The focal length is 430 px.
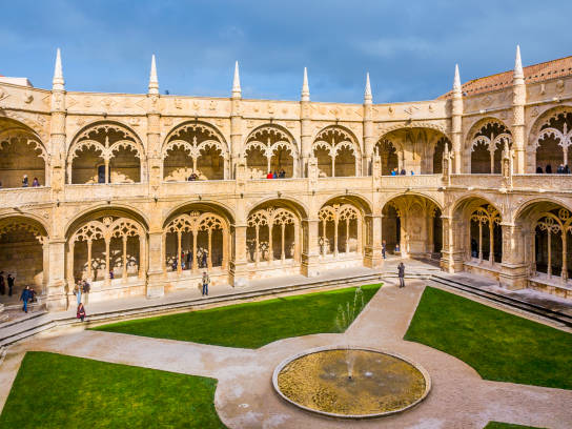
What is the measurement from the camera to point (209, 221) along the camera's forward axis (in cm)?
2662

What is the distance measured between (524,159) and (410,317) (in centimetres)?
1225

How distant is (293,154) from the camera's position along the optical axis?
2901 cm

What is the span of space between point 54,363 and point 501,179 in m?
24.1

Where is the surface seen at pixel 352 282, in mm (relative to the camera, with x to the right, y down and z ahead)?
(4256, 4332, 27302)

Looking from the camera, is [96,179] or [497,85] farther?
[497,85]

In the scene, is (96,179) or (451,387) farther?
(96,179)

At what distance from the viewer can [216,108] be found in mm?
26188

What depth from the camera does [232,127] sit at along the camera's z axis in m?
26.6

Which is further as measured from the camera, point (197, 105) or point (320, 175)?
point (320, 175)

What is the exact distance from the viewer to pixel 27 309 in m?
21.3

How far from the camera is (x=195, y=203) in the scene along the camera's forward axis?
1002 inches

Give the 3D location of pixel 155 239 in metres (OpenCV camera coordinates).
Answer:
(-7.51, 1.42, 24.33)

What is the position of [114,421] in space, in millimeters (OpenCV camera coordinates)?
(-4927, 5917, 12138)

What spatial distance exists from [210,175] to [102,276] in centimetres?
973

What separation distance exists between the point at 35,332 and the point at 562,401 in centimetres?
2063

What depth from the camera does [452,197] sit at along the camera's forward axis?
2836 cm

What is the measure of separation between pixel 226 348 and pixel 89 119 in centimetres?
1501

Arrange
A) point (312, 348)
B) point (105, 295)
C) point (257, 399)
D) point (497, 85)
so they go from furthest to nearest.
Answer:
point (497, 85)
point (105, 295)
point (312, 348)
point (257, 399)

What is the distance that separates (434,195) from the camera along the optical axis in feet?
96.2

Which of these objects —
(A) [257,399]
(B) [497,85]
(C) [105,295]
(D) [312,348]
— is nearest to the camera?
(A) [257,399]

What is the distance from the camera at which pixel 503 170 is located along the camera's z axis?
968 inches

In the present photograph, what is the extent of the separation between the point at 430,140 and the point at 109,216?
76.3 ft
